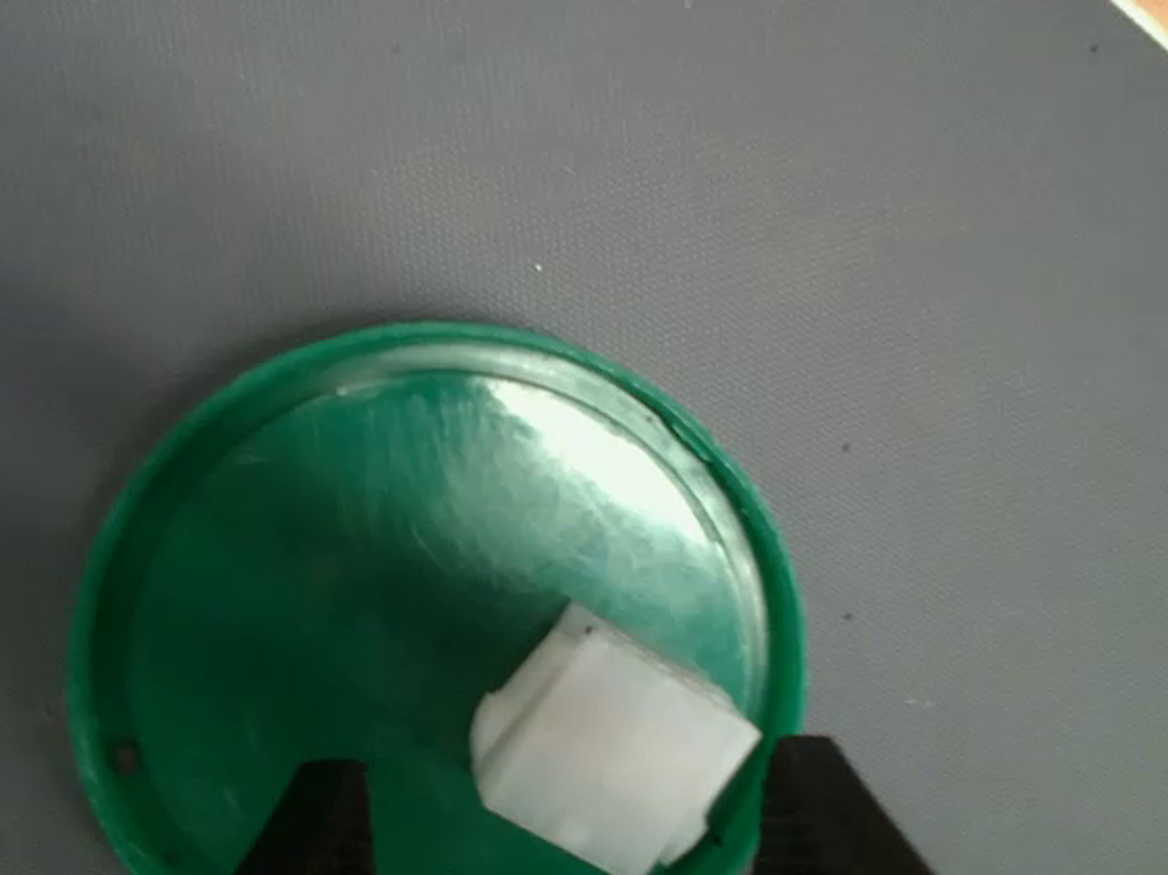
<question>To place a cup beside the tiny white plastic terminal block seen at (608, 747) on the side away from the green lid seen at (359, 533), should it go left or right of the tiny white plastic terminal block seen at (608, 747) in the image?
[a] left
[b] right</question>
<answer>[b]</answer>
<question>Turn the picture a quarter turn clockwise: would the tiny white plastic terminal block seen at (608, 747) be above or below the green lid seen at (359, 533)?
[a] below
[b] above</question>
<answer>[a]</answer>
